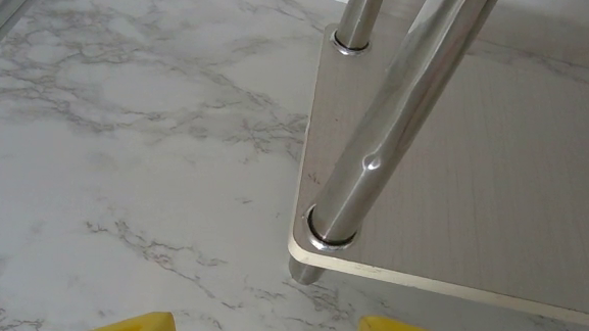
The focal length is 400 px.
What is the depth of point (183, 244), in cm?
27.2
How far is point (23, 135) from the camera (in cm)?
29.8
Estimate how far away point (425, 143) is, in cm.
25.9
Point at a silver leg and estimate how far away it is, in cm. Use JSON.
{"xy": [461, 0], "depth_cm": 9.8}
